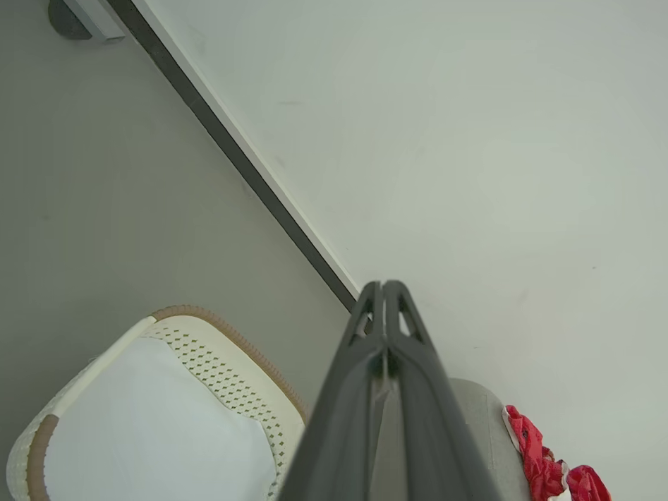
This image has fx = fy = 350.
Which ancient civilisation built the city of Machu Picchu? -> The Inca civilisation
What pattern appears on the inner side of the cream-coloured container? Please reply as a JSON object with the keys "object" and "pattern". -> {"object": "cream-coloured container", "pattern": "rows of small holes"}
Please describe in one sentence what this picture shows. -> A grey gripper points into a tilted view of a pale wall and a grey floor, with a cream and tan basket at the lower left, a rounded grey object behind the gripper, and crumpled red material at the lower right.
Need depth of the basket at x=219, y=361 from the camera. -> 47.2 cm
What distance is the spot at pixel x=8, y=326 from the camera at? -> 40.1 cm
